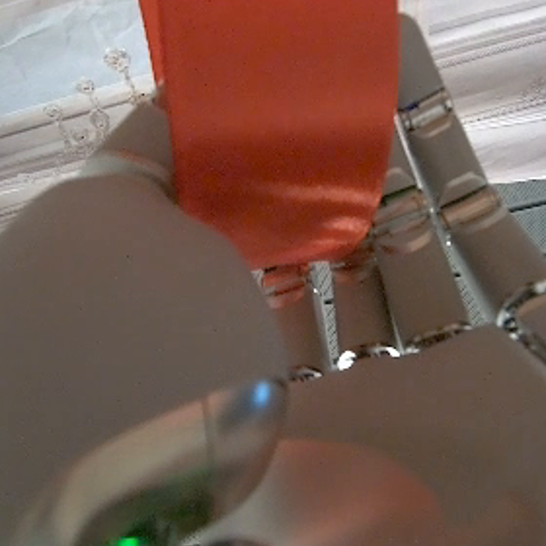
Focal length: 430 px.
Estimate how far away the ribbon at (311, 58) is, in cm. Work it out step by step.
Physical span ≈ 4.2 cm
Opposite edges: (161, 89), (396, 42)
Span in pixels = √((396 - 161)² + (89 - 42)²) = 240 px
Distance from the camera = focal length · physical span / span in pixels = 430 · 4.2 / 240 = 7.5 cm
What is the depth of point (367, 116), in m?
0.080
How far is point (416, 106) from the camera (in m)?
0.112
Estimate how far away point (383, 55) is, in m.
0.078
